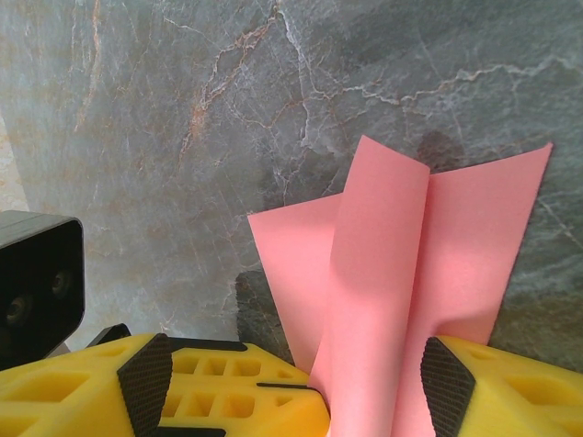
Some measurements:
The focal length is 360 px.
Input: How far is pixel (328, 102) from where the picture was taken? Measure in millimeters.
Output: Close to 99 millimeters.
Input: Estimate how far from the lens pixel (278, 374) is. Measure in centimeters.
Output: Approximately 13.2 centimeters.
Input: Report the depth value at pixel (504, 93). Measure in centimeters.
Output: It's about 6.8 centimeters away.
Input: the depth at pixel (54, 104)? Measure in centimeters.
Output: Maybe 30.6 centimeters.
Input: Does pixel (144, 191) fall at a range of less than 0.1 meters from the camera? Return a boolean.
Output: False
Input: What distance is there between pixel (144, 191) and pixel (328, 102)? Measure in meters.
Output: Close to 0.144 meters.
